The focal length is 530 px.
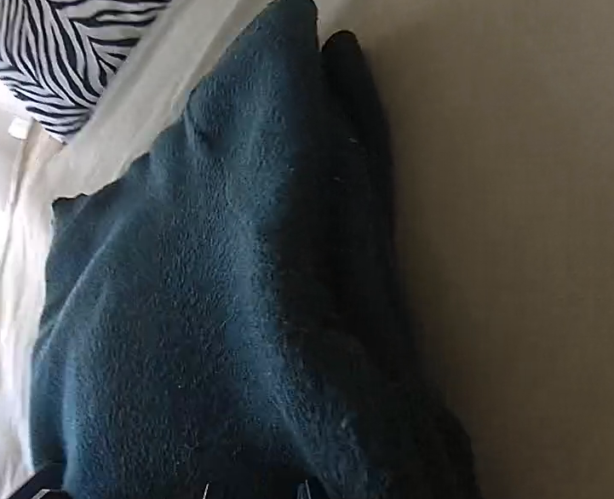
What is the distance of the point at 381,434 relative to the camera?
3.49 inches

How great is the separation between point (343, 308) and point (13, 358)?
0.459 metres

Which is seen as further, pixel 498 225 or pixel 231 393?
pixel 231 393

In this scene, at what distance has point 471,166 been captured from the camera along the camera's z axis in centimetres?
11.4

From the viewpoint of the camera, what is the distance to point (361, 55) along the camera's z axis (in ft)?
0.537

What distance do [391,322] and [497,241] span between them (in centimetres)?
2.9

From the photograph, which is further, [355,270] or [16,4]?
[16,4]

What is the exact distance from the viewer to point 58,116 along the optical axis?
27.66 inches

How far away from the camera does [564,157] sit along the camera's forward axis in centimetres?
9.5

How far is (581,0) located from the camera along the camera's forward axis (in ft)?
0.340

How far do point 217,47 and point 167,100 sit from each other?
6.0 centimetres

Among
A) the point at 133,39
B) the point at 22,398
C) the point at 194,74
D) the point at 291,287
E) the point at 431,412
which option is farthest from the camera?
the point at 133,39

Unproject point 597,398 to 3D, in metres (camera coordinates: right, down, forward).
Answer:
(0.047, 0.021, 0.073)

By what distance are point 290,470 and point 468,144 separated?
0.279 feet

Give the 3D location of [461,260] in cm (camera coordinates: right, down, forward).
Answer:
(3.2, 0.1, 10.7)

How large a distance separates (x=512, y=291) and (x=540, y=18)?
7.0 centimetres

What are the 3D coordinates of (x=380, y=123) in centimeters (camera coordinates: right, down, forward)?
(2.1, -3.6, 14.5)

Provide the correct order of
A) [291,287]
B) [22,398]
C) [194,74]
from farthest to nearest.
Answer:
[22,398], [194,74], [291,287]

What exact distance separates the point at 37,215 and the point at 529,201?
66.0 cm

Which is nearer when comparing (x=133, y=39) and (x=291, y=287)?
(x=291, y=287)

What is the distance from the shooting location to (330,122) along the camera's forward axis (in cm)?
14.8

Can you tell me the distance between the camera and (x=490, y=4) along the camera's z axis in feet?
0.418

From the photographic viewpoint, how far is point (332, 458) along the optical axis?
92 mm
